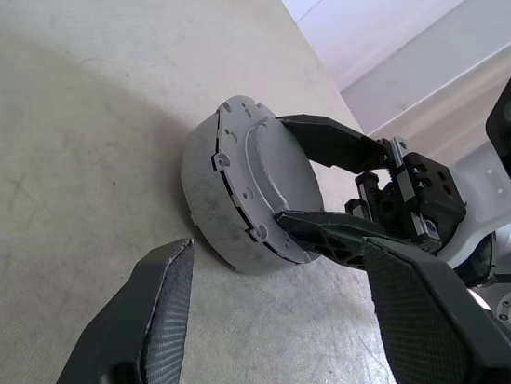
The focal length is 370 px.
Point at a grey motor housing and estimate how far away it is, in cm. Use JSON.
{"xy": [247, 169], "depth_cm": 16.8}
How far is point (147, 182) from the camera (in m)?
0.169
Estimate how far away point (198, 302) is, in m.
0.153
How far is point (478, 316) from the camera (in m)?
0.062
